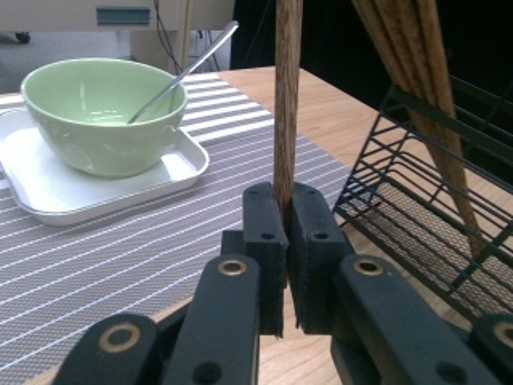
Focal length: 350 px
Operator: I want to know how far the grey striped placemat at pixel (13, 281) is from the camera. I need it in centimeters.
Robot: 20.6 cm
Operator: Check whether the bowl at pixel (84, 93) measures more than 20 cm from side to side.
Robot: No
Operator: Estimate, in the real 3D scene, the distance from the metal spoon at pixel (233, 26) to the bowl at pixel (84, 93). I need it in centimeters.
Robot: 14.6 cm
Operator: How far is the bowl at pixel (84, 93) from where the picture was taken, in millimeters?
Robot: 310 mm
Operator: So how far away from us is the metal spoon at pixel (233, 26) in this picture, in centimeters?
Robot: 30.6 cm
